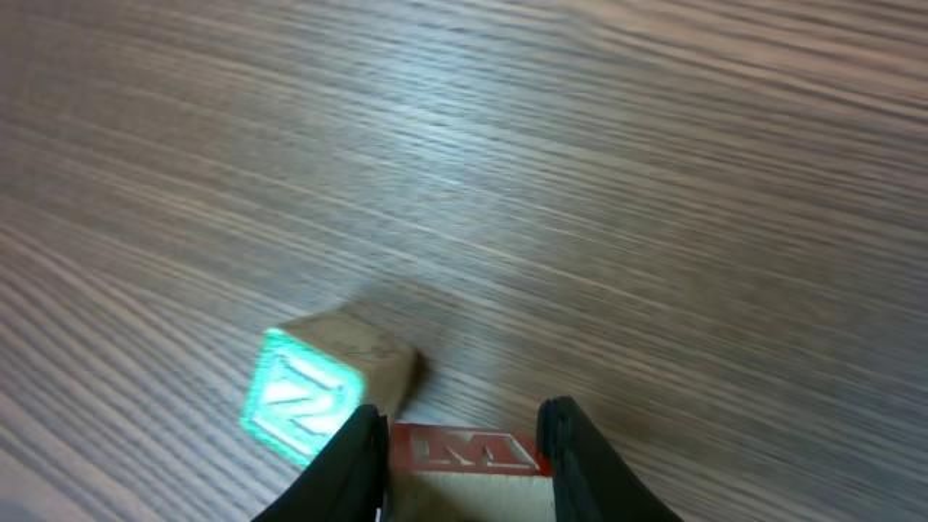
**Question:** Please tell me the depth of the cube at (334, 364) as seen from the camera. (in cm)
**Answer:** 11.1 cm

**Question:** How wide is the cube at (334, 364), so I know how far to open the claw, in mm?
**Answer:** 39 mm

